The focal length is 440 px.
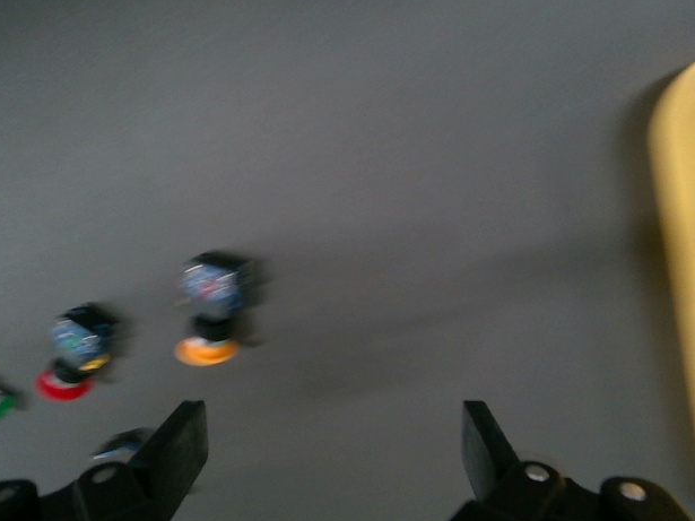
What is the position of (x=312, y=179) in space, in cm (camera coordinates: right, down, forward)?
(-2.4, -5.6, 30.2)

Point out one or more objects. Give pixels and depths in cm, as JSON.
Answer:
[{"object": "yellow-capped button", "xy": [213, 306], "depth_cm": 31.7}]

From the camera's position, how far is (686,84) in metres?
0.213

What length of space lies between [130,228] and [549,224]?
0.307 meters

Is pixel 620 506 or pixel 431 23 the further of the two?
pixel 431 23

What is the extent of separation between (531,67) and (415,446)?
0.294m

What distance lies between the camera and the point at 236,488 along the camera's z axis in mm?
416

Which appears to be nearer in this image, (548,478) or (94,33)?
(548,478)

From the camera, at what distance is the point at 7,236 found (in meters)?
0.367

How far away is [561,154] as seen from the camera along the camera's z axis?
0.266 metres

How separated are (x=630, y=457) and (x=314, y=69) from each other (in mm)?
363

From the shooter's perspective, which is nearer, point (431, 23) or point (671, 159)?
point (671, 159)

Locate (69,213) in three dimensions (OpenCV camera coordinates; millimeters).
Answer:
(-221, -38, 348)

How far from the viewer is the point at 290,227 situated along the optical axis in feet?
1.040

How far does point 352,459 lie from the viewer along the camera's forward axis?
37.7cm

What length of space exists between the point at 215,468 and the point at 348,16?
39.5 cm

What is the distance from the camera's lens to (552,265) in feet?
0.950

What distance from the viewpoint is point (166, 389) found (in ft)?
1.282
